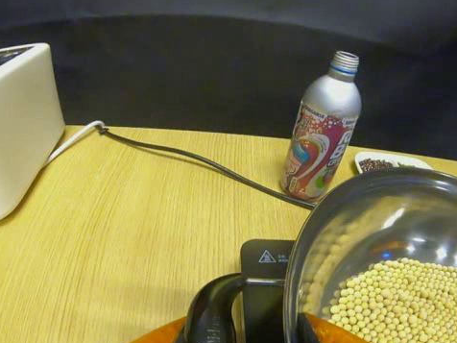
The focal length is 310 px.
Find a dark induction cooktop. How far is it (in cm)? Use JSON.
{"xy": [266, 265], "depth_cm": 20.8}
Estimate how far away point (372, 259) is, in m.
0.227
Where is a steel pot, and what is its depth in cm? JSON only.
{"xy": [440, 283], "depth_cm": 21.5}
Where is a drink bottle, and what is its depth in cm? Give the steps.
Location: (324, 130)
Edges: (297, 116), (352, 135)
Size in the image = √((352 − 297)² + (135 − 116)²) = 58 px
Actual size ≈ 5.6 cm
Depth = focal length × actual size / size in the image = 310 × 5.6 / 58 = 29.9 cm
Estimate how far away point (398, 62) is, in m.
0.482
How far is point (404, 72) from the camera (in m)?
0.492
